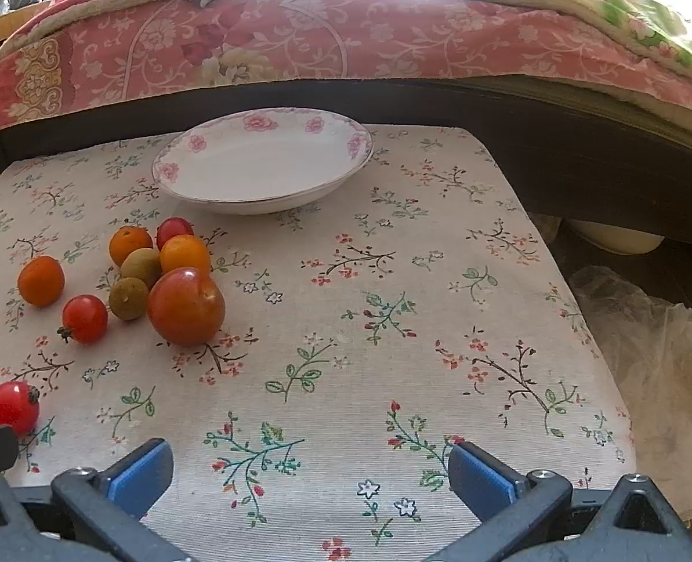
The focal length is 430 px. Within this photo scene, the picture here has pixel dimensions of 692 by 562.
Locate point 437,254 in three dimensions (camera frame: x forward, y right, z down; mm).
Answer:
(287, 61, -19)

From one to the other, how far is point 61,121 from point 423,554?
0.56m

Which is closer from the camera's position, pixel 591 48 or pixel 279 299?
pixel 279 299

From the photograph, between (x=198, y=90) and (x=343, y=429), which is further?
(x=198, y=90)

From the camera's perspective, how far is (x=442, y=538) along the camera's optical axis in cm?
15.1

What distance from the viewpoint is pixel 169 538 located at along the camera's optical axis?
146mm

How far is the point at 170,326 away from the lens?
20.8 centimetres

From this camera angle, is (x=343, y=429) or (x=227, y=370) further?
(x=227, y=370)

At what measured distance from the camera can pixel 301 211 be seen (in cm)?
32.3

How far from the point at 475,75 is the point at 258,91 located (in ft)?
0.76

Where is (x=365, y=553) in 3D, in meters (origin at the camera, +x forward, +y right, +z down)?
(0.147, 0.010, 0.107)

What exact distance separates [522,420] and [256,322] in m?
0.15

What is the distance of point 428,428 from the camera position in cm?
19.1

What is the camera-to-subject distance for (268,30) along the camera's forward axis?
39.7cm

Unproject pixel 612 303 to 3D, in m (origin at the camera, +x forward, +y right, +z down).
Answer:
(0.561, 0.402, 0.019)

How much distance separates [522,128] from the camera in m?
0.45

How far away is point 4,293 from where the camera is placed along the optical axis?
0.842 feet

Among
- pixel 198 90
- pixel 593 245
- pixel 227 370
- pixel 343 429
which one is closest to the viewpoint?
pixel 343 429

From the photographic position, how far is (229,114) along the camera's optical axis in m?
0.40

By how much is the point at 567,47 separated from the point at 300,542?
1.680ft

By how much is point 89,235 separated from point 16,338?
111mm

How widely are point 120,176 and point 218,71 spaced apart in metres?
0.15

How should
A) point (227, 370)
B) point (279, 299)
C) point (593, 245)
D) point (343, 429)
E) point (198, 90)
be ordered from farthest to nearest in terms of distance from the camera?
point (593, 245)
point (198, 90)
point (279, 299)
point (227, 370)
point (343, 429)
